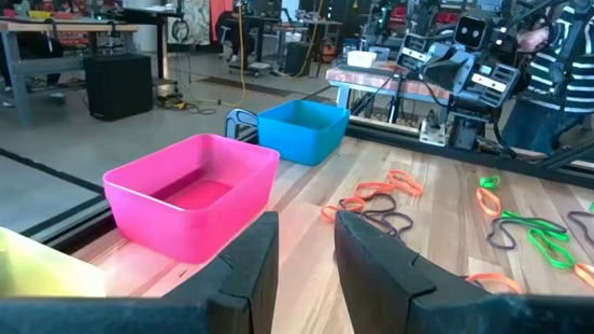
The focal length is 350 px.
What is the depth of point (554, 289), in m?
0.355
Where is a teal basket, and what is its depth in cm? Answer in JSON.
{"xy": [309, 116], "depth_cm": 74.5}
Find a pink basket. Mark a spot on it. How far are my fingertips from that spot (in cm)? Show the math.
Where the fingertips would meet: pixel (311, 229), depth ≈ 11.0 cm
Pink basket: pixel (186, 195), depth ≈ 45.5 cm
Ahead = object depth - fingertip depth = 45.5 - 11.0 = 34.5 cm
Right of the fingertips ≈ -13.0 cm
Down from the fingertips ≈ 1.7 cm
Distance = sqrt(ahead^2 + right^2 + down^2) = sqrt(34.5^2 + (-13.0)^2 + 1.7^2) = 36.9 cm
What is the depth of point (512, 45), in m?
0.562
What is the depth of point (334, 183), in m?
0.538
